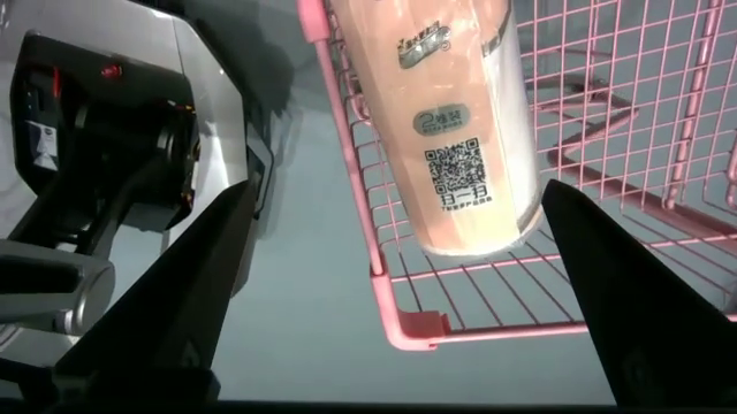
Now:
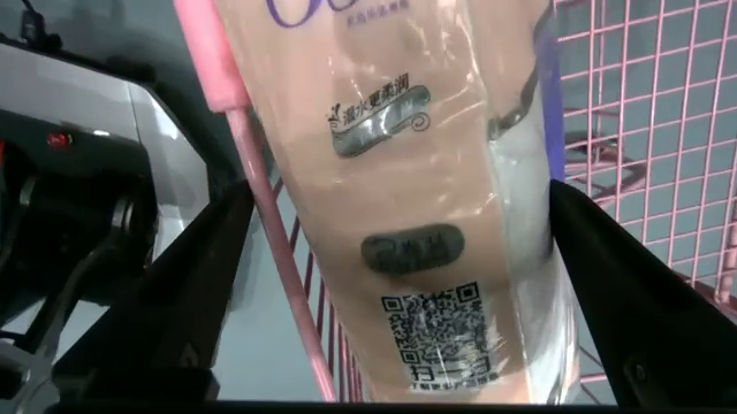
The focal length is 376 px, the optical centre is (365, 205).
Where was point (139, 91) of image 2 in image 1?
[183, 26]
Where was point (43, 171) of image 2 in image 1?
[95, 99]
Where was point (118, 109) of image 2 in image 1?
[163, 44]
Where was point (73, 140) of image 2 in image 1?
[122, 72]
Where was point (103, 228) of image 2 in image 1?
[149, 149]
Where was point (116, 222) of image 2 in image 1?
[161, 144]
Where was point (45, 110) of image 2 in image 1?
[98, 42]
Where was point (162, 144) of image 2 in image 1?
[204, 77]
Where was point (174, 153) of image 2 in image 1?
[214, 86]
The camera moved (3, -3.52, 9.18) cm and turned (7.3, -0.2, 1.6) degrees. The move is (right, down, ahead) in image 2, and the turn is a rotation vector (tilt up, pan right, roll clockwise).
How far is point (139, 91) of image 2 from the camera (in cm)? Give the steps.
Same point in image 1: (183, 26)
Lens distortion: small
Corrected for the turn = (183, 26) rotated by (-7.3, 0.2, -1.6) degrees = (189, 87)
Parallax in x = 189 - 139 = 50 px
Pixels from centre = 189 - 365 = -176 px
Depth = (focal length * move right - pixels from centre * move ahead) / parallax = (376 * 3 - (-176) * 9.18) / 50 = (1128 - (-1615.68)) / 50 = 2743.68 / 50 = 54.9 cm
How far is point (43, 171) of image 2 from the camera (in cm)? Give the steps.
Same point in image 1: (95, 99)
Lens distortion: small
Corrected for the turn = (95, 99) rotated by (-7.3, 0.2, -1.6) degrees = (102, 157)
Parallax in x = 102 - 43 = 59 px
Pixels from centre = 102 - 365 = -263 px
Depth = (focal length * move right - pixels from centre * move ahead) / parallax = (376 * 3 - (-263) * 9.18) / 59 = (1128 - (-2414.34)) / 59 = 3542.34 / 59 = 60.0 cm
